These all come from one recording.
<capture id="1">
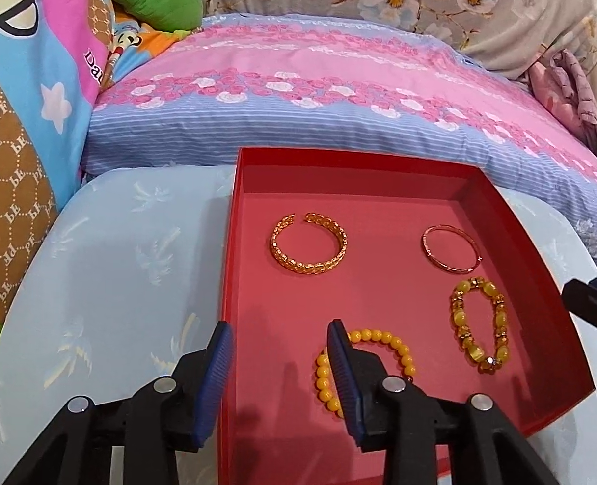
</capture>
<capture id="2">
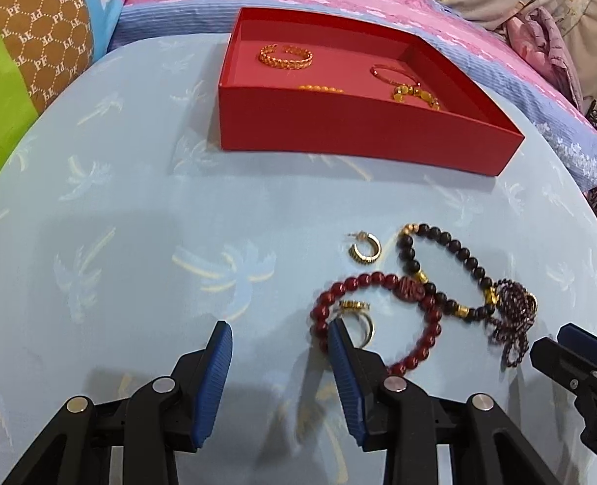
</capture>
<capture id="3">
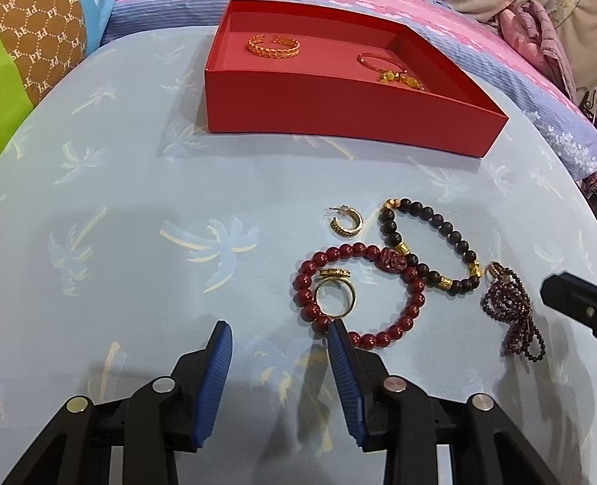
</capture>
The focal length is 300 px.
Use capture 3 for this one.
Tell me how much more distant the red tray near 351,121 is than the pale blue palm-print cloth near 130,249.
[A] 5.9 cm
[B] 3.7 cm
A
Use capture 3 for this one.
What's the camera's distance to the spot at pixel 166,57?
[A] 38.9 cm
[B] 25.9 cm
B
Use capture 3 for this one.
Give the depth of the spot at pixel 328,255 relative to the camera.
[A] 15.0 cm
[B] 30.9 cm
A
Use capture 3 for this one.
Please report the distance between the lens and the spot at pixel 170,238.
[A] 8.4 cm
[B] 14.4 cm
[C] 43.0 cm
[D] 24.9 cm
B
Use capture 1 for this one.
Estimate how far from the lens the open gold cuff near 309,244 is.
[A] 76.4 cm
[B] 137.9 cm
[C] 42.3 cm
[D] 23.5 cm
D
